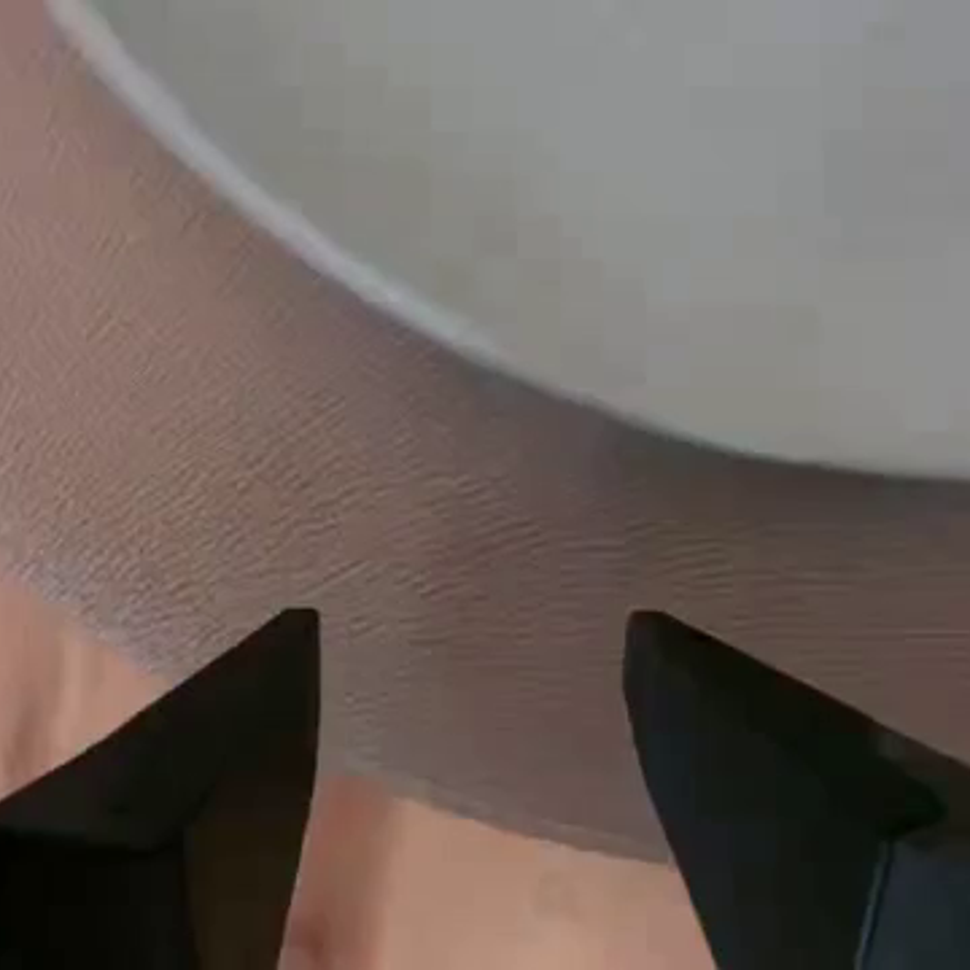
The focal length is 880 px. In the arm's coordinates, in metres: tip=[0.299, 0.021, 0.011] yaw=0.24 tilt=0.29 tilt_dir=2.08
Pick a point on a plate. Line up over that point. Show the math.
Plate: at (833, 230)
Spot straight below the gripper: (475, 624)
Gap right in the image ≈ 0.047 m
Gap up in the image ≈ 0.054 m
Image right, in the arm's axes = (cos(yaw), sin(yaw)) = (cos(0.24), sin(0.24)) = (0.971, 0.238)
Image up, in the arm's axes = (-sin(yaw), cos(yaw)) = (-0.238, 0.971)
Move = gap right × image right + gap up × image up = 0.047 × (0.971, 0.238) + 0.054 × (-0.238, 0.971) = (0.033, 0.064) m
New position = tip + move = (0.299, 0.021) + (0.033, 0.064) = (0.332, 0.085) m
Distance to move = √(0.033² + 0.064²) = 0.072 m
Lined up to begin with (within 0.02 m)? 0.072 ≥ 0.02, so no
